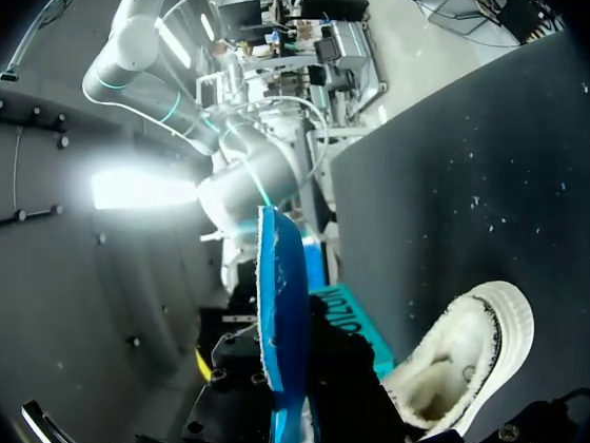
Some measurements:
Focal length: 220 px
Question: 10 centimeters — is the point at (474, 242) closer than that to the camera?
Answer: no

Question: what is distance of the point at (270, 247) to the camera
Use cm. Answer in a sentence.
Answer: In this image, the depth of the point at (270, 247) is roughly 7.3 centimeters.

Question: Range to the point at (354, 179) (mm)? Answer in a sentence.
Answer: From the viewpoint of this photo, the point at (354, 179) is 476 millimeters away.

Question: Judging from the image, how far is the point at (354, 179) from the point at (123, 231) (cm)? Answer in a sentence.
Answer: The direct distance between the point at (354, 179) and the point at (123, 231) works out to 294.8 centimeters.

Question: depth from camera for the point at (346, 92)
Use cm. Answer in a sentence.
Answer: Seen from the camera, the point at (346, 92) lies at a depth of 197.6 centimeters.

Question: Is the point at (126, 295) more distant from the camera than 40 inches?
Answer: yes

